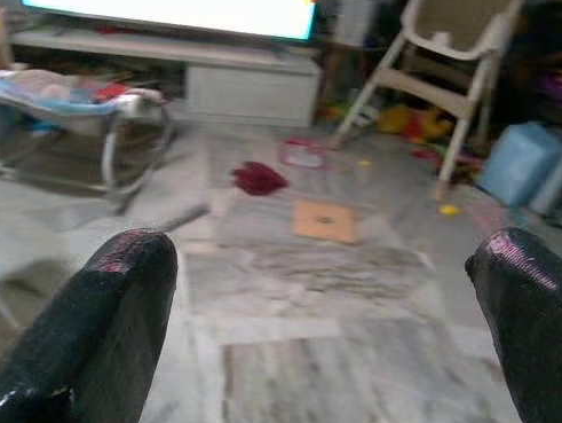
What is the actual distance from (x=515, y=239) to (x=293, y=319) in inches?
44.10

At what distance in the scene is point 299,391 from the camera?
3.292 ft

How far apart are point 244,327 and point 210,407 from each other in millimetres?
231

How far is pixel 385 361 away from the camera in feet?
3.65

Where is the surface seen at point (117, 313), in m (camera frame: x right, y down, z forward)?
(-0.024, 0.015, 0.067)

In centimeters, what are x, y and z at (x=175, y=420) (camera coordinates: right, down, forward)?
(-20.9, 41.6, 90.5)

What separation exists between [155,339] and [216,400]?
93.9 cm

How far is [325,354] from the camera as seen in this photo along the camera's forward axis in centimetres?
109.9

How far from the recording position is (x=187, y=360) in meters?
1.02

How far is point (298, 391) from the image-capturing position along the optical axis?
1003mm

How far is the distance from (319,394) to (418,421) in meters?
0.22

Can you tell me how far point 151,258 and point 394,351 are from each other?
115.7cm

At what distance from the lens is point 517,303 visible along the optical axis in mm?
82

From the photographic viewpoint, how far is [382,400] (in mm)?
1018

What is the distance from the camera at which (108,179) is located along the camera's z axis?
4.327 ft

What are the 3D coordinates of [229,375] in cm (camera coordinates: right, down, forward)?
(-11.3, 36.3, 100.8)

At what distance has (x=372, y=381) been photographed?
41.65 inches

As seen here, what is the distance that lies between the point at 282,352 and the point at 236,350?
0.11 m
